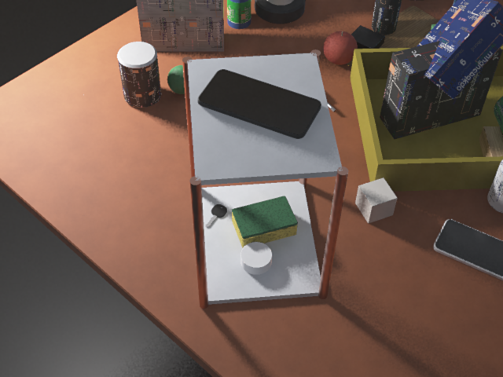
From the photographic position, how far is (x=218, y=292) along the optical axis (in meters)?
1.213

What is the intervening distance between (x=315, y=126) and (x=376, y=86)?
0.535m

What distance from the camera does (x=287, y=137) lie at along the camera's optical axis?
3.356 feet

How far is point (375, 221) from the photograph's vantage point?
4.327ft

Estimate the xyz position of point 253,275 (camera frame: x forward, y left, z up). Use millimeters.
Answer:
(1234, -3, -140)

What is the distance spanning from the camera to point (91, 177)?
137.3 cm

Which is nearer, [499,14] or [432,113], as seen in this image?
[499,14]

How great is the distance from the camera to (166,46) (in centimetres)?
158.3

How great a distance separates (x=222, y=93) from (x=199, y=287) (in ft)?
0.992

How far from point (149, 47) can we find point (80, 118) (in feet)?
0.633

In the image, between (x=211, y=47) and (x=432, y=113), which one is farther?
(x=211, y=47)

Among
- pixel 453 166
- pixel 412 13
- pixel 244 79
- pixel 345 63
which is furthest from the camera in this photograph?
pixel 412 13

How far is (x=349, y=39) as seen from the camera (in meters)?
1.530

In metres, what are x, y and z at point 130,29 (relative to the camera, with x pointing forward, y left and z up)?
(1.639, 0.259, 0.342)

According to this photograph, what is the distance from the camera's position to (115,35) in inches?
63.97

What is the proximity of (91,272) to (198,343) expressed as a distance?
46.94 inches

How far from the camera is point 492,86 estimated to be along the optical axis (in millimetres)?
1534

